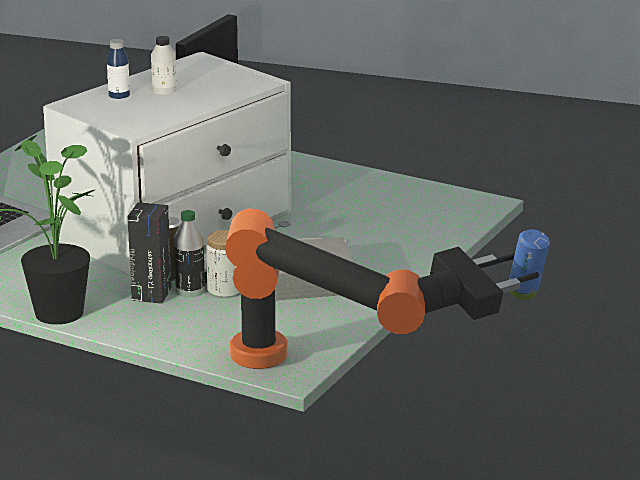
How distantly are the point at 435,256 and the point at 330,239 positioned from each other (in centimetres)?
57.0

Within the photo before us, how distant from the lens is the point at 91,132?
4230 mm

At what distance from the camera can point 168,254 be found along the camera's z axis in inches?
164.69

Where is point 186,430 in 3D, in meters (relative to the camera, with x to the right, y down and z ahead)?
(-0.363, 0.518, 5.300)

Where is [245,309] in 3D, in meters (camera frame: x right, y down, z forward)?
(-0.149, 0.139, 3.891)

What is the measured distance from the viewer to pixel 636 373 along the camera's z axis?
5578mm

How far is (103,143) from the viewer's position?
13.819ft

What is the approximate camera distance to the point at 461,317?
5889mm

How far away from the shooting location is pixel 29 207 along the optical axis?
15.059 feet

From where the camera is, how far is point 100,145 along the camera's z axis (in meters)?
4.222

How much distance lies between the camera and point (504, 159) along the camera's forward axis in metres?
6.980

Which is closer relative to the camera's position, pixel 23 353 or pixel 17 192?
pixel 17 192

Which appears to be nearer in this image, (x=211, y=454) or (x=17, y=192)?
(x=17, y=192)

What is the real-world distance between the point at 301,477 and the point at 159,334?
3.799ft

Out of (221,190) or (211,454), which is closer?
(221,190)

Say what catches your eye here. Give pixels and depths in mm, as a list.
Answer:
- bottle [118,70]: 4336 mm

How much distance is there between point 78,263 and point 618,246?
2.712 m

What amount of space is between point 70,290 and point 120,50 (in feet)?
1.969
